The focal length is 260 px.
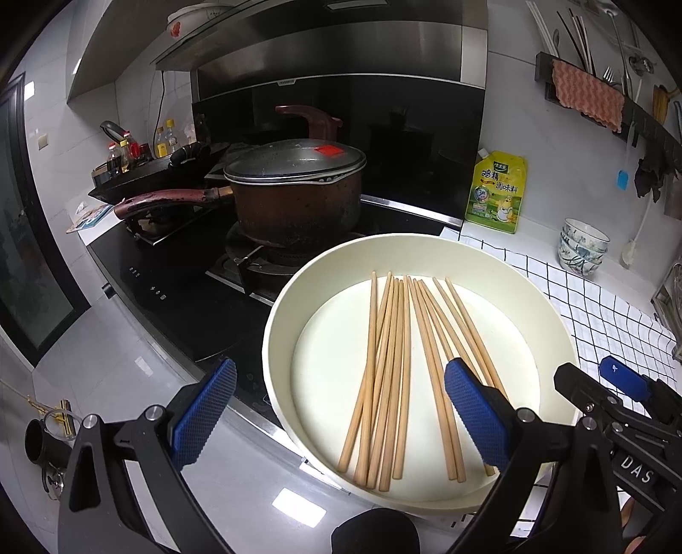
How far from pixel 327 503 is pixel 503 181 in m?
0.615

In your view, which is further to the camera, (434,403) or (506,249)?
(506,249)

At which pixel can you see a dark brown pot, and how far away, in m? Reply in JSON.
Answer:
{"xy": [298, 204], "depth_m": 0.278}

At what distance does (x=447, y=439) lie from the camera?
0.563ft

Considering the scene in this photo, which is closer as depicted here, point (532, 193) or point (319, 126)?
point (319, 126)

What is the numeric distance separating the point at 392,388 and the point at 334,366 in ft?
0.187

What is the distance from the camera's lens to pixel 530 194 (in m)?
0.442

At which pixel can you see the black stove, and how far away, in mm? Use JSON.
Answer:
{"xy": [179, 298], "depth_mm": 334}

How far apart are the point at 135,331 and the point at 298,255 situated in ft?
0.874

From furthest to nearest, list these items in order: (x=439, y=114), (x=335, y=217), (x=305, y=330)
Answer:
(x=439, y=114)
(x=335, y=217)
(x=305, y=330)

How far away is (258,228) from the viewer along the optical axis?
0.304m

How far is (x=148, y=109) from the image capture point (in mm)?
757

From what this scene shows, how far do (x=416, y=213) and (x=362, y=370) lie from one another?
0.407 m

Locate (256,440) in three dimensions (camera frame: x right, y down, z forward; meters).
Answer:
(-0.076, 0.140, 0.197)

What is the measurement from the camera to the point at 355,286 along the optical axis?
311 mm

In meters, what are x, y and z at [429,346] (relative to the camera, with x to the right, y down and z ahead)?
(0.087, 0.060, 0.243)

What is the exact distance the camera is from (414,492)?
0.142 m

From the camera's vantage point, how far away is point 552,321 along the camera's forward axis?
206mm

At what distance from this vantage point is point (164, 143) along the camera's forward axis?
0.734 metres
